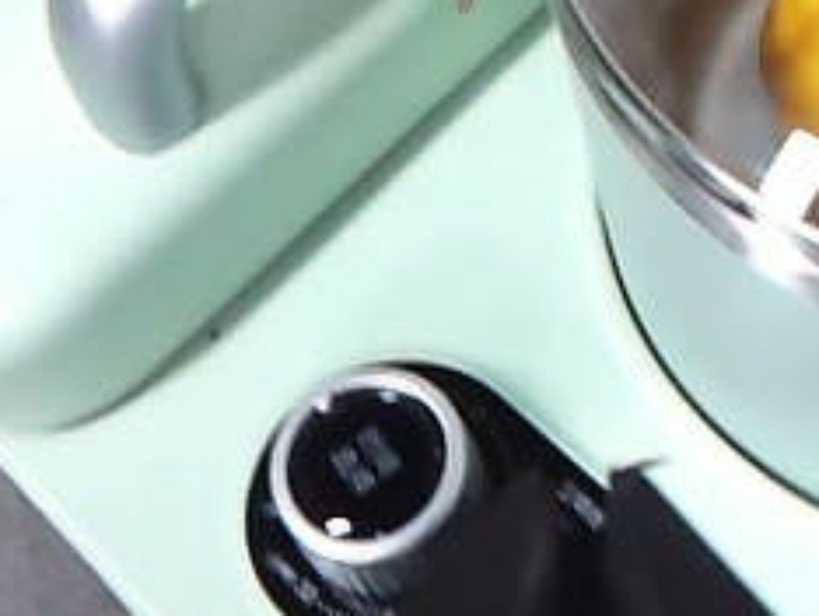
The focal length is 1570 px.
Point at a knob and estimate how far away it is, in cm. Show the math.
Location: (372, 467)
Edges: (299, 549), (447, 401)
Apparent size = √((447 − 299)² + (549 − 401)²) = 209 px
Real size ≈ 3.3 cm
Distance = focal length × real size / apparent size = 1570 × 3.3 / 209 = 24.8 cm
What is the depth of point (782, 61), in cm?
26.8
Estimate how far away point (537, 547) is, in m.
0.107
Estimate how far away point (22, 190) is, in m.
0.274
